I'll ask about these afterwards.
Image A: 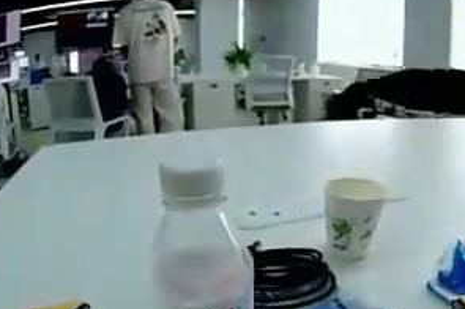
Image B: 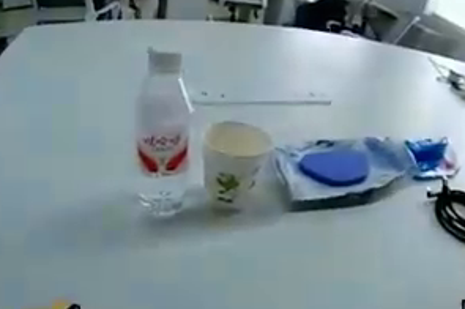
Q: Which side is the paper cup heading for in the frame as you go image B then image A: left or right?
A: right
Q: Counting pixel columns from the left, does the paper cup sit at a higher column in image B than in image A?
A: no
